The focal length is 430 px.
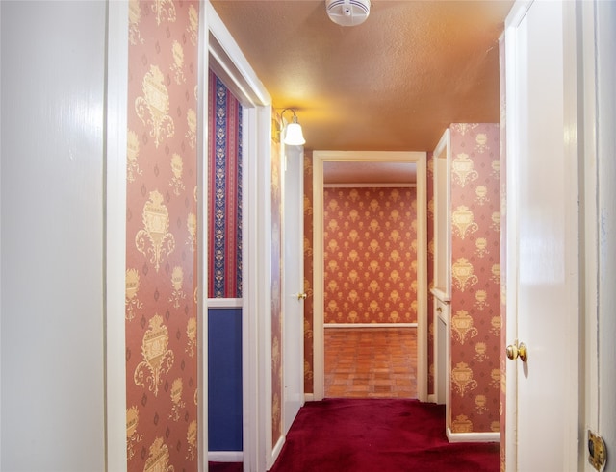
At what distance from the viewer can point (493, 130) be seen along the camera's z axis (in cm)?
294

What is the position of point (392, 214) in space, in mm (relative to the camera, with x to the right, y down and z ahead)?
(1300, -327, 6703)

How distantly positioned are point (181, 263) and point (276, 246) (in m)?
1.54

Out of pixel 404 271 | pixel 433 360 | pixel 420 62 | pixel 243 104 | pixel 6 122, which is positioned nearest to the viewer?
pixel 6 122

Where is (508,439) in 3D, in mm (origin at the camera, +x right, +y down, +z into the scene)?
(756, 769, 1636)

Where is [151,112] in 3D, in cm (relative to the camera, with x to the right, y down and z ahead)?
(-38, -30, 105)

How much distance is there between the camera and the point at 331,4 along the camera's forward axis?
139 centimetres

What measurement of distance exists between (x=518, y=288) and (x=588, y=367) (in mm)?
879

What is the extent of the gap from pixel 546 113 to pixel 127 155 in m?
1.14

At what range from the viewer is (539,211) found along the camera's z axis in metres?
1.29

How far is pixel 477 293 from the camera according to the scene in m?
2.93

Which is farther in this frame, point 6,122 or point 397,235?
point 397,235

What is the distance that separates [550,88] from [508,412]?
3.74 feet

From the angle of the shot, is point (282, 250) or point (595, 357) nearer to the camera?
point (595, 357)

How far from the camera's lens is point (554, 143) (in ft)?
3.89

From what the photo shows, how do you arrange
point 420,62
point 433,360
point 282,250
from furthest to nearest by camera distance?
point 433,360
point 282,250
point 420,62

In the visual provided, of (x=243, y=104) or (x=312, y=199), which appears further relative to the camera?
(x=312, y=199)

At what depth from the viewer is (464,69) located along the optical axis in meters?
2.02

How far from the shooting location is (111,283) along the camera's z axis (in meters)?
0.83

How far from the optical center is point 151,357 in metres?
1.04

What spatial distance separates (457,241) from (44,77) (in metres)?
2.73

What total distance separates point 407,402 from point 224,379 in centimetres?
180

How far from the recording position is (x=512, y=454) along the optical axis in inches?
64.1
